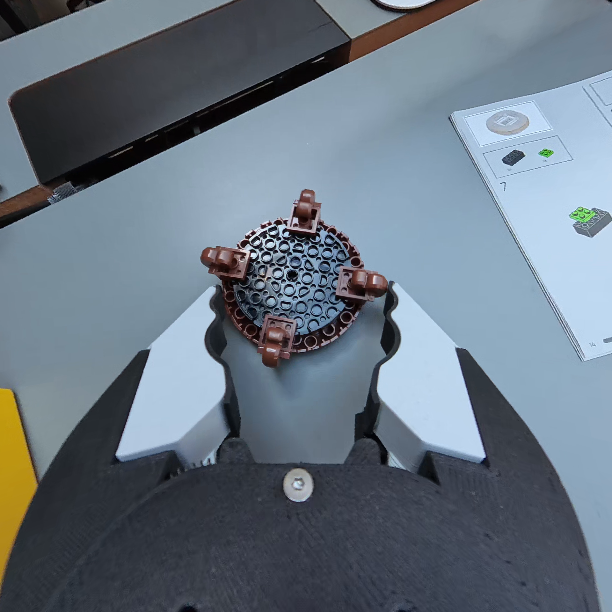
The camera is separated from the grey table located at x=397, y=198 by 167 mm.
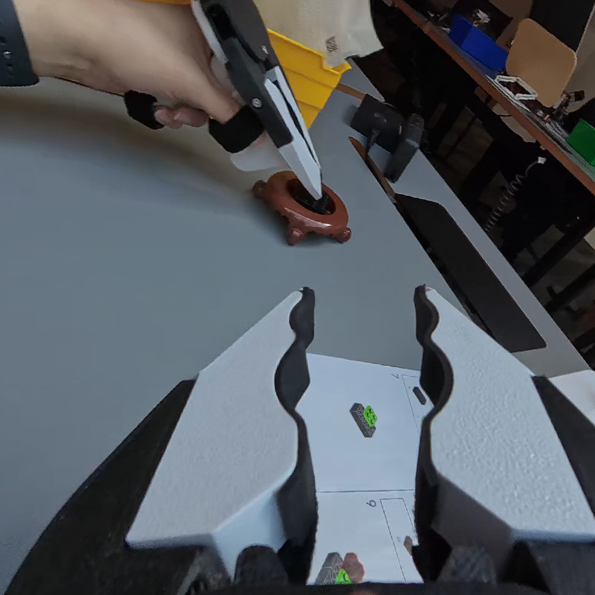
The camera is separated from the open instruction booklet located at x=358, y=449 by 252 mm.
